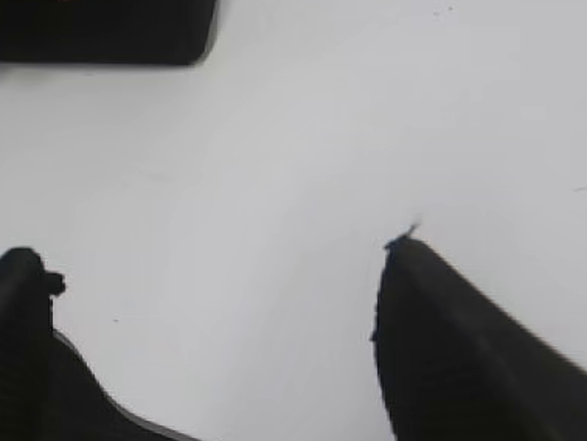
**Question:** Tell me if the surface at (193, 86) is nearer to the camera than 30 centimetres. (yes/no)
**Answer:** No.

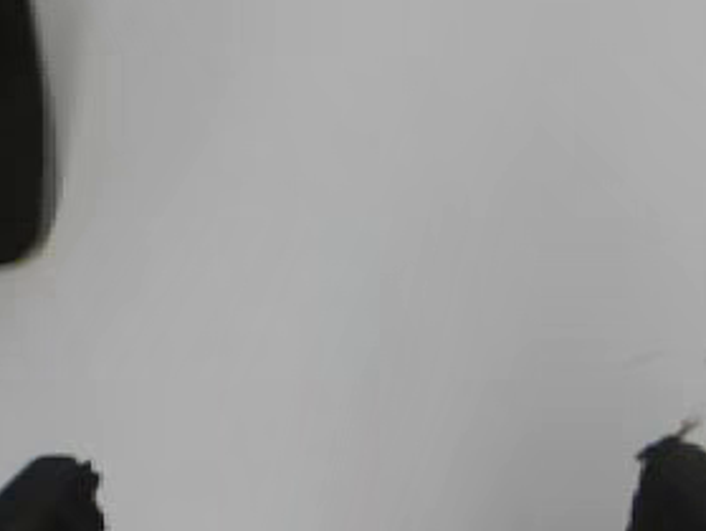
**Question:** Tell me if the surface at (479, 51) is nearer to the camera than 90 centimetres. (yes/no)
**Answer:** Yes.

